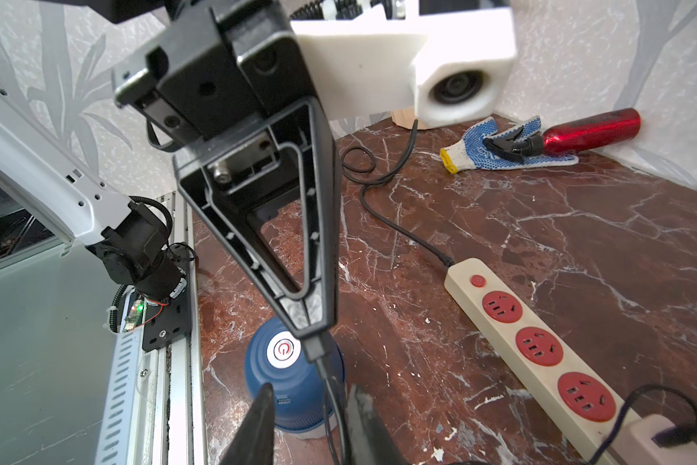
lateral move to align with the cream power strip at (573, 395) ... 22.8 cm right.
